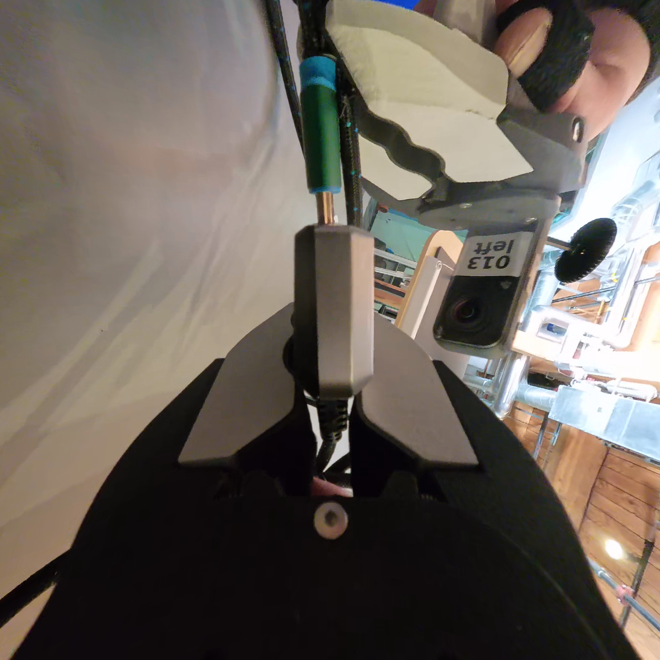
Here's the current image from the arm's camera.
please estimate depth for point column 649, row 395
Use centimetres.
195.0 cm
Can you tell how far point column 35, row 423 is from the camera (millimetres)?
101 mm
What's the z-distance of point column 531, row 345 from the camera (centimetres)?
273.5 cm
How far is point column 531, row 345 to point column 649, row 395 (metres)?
0.883 m
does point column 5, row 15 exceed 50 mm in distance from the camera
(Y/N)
Y
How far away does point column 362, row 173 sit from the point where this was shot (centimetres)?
12.9 cm
